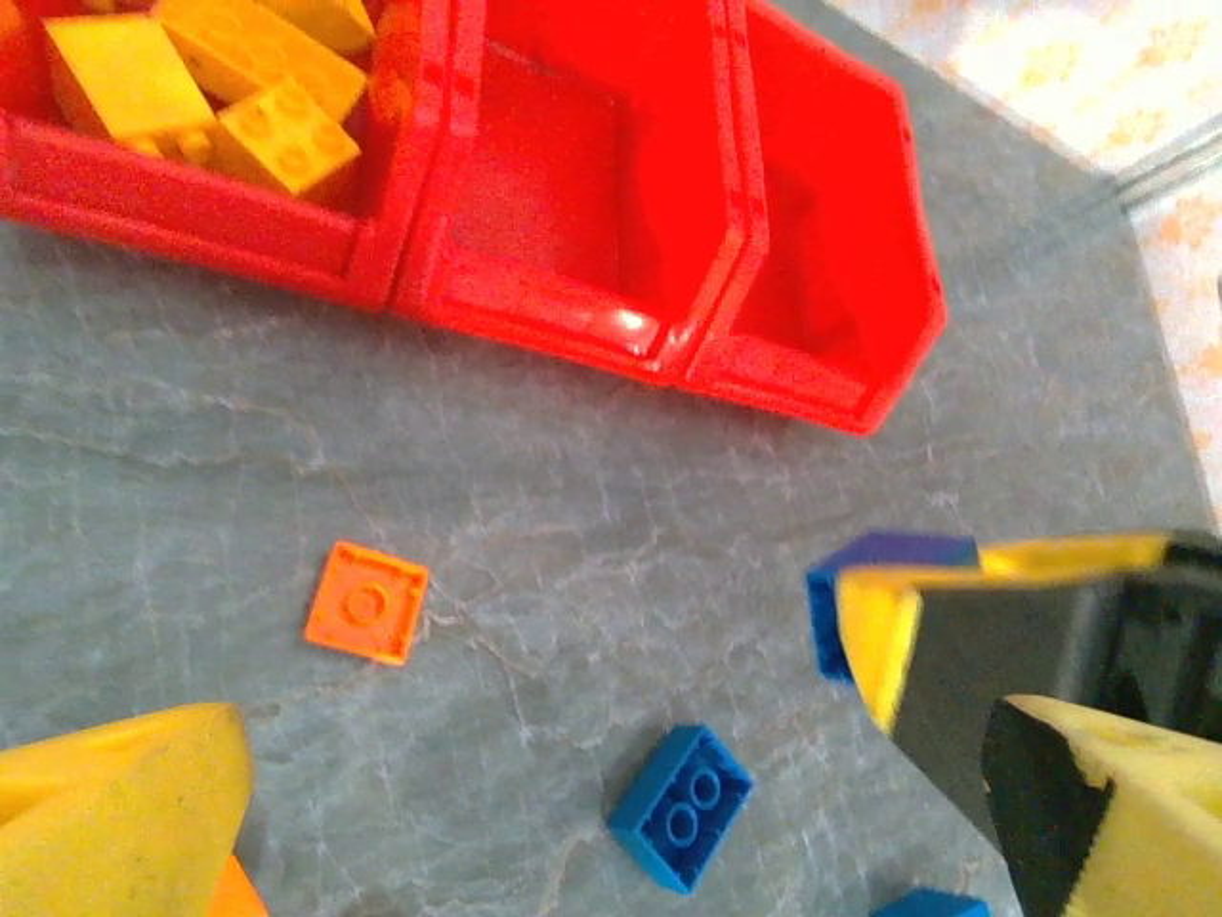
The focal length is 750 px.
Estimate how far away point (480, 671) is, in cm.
26.6
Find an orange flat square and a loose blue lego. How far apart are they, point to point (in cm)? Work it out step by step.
Orange flat square: at (367, 602), depth ≈ 24.5 cm
Loose blue lego: at (680, 807), depth ≈ 26.7 cm
Offset in the image plane ≈ 13.0 cm
Depth offset = 26.7 - 24.5 = 2.2 cm
Total distance = √(offset in the image plane² + depth offset²) = √(13.0² + 2.2²) = 13.2 cm
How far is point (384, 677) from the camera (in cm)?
24.9
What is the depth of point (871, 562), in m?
0.202
